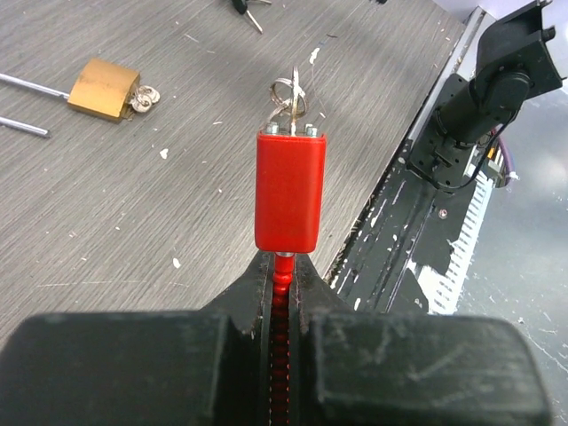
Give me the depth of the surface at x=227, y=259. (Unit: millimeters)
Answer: 309 mm
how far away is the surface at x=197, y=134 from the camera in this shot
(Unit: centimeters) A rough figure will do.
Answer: 35 cm
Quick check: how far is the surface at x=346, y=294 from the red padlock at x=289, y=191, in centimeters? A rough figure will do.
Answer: 26 cm
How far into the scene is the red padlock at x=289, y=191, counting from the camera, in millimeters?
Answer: 88 mm
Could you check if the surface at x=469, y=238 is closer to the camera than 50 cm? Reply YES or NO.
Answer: YES
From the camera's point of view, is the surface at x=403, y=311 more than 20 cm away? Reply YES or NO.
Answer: YES
